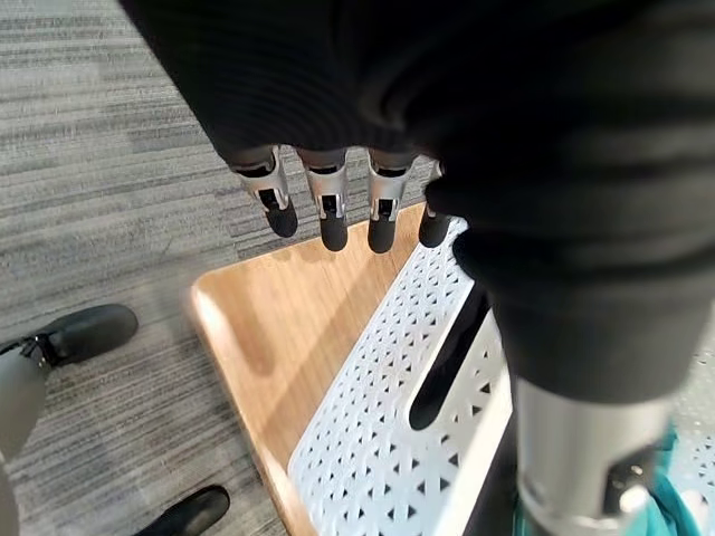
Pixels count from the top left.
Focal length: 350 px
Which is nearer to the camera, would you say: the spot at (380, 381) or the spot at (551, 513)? The spot at (551, 513).
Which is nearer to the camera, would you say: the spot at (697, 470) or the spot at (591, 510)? The spot at (591, 510).
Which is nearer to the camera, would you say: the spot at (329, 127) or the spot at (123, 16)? The spot at (329, 127).
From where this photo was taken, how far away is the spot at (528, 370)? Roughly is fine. 68 millimeters.
